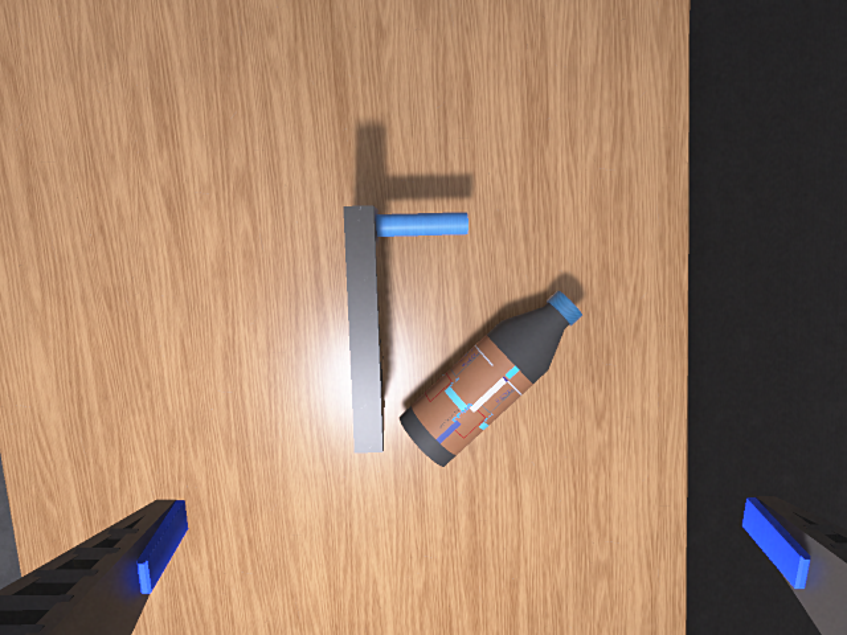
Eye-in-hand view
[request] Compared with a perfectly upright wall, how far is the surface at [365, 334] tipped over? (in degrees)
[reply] 90
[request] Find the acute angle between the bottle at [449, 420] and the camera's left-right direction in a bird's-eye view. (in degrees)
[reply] 44
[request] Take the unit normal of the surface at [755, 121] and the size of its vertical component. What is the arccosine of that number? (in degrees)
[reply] 90
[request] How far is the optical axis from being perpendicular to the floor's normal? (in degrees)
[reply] 81
